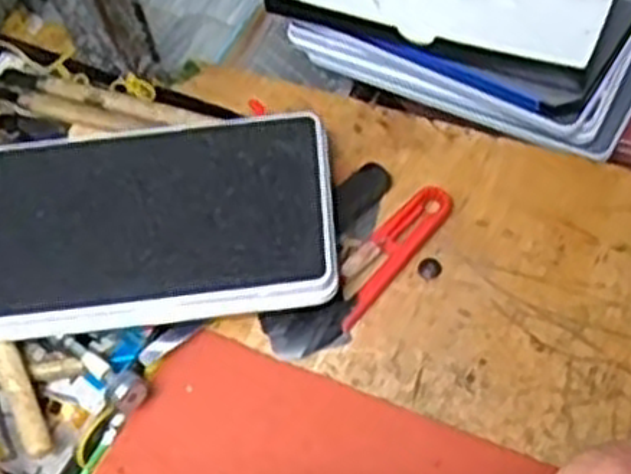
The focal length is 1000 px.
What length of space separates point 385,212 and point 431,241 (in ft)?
0.09

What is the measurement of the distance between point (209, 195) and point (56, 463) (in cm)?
13.7

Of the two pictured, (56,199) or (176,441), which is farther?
(56,199)

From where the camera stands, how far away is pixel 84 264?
1.483ft

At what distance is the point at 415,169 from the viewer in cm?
49.4

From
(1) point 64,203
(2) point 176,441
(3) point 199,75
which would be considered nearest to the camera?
(2) point 176,441

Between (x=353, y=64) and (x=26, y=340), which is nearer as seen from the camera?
(x=26, y=340)

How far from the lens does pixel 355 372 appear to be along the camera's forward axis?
0.44 m

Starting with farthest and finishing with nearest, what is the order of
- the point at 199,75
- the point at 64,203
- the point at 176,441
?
the point at 199,75, the point at 64,203, the point at 176,441

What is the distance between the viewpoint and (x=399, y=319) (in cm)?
45.2

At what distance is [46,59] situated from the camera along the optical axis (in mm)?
537

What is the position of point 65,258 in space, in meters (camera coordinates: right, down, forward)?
(-0.111, 0.010, 0.455)

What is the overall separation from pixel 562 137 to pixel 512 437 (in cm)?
16.9

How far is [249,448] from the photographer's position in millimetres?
422

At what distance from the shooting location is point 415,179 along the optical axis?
1.610 feet

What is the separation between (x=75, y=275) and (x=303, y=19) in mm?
187

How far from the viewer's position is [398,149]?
500 mm

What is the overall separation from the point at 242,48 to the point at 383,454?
1.096 ft

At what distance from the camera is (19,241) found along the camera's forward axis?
18.17 inches

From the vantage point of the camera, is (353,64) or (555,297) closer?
(555,297)

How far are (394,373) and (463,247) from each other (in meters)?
0.07

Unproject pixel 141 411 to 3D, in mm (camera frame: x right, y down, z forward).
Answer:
(-75, 76, 434)

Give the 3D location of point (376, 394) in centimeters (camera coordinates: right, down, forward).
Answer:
(2.7, 6.9, 43.4)
